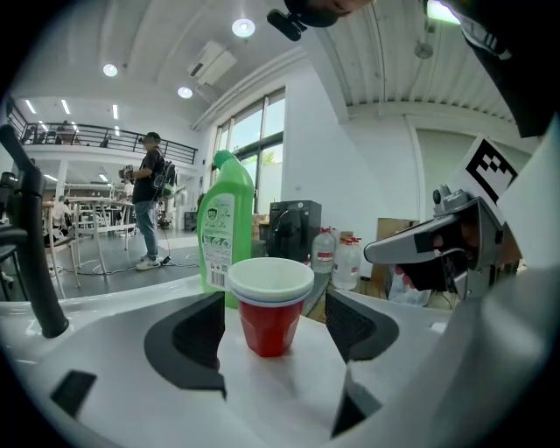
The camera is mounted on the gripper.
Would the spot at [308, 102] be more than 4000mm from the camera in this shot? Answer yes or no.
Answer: no
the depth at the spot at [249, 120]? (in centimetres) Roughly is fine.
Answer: I'd say 354cm.
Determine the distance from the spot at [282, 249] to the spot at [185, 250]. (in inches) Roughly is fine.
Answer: Looks like 66in.
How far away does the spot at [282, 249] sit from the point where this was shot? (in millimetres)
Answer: Its depth is about 1676mm.
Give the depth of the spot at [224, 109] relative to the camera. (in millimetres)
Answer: That's 3742mm.
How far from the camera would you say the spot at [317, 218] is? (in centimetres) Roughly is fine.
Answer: 171cm.
